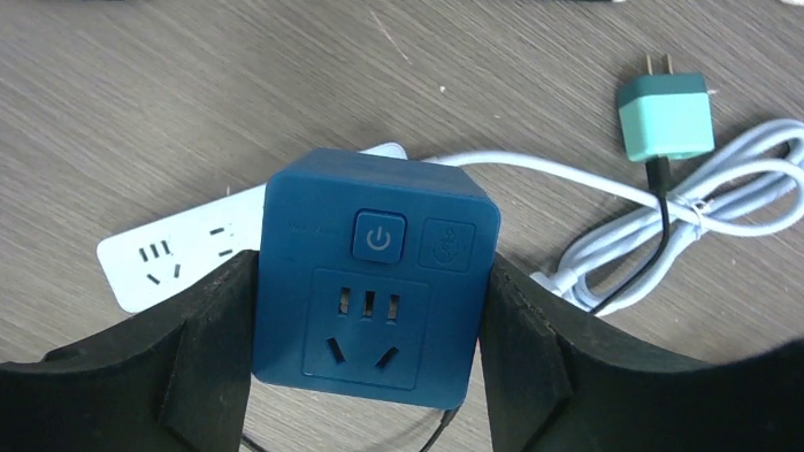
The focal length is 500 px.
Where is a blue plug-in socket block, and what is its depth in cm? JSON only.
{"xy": [381, 227], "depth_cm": 12.0}
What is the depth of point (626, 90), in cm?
28.4
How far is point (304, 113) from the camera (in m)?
0.285
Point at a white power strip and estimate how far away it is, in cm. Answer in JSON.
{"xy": [160, 255], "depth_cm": 26.5}
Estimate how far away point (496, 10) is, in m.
0.284
